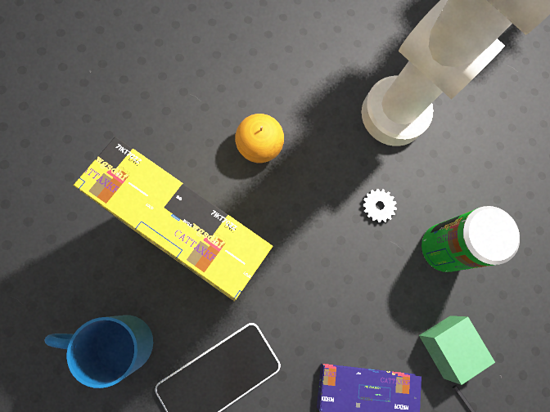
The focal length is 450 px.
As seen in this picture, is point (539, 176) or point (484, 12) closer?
point (484, 12)

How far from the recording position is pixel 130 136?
602 millimetres

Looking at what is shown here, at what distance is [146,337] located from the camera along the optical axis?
516mm

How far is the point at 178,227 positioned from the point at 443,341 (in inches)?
14.01

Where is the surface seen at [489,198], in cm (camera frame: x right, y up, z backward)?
(30.4, 1.1, -63.2)

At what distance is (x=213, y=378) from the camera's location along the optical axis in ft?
1.769

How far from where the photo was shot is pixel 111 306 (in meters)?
0.554

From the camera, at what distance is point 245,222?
592 millimetres

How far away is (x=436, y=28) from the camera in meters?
0.415

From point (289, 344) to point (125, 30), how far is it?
1.591 ft

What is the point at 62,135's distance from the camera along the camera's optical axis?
0.594 m

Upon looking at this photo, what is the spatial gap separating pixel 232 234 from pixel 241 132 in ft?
0.725

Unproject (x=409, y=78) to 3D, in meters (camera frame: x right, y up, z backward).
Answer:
(0.156, 0.148, -0.516)

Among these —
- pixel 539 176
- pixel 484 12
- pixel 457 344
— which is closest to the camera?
pixel 484 12

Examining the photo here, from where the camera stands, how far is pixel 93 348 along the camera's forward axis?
0.527 m

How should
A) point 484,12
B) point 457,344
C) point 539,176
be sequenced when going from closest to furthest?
point 484,12
point 457,344
point 539,176

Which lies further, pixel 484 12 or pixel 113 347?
pixel 113 347

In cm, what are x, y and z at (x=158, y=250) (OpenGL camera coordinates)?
(-14.9, -5.7, -57.3)

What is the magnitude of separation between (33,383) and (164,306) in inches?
6.69

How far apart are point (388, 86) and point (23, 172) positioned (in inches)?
19.49

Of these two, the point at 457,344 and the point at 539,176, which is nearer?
the point at 457,344

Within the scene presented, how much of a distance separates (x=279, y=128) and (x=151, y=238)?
0.260 m

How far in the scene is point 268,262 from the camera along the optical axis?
58.3cm
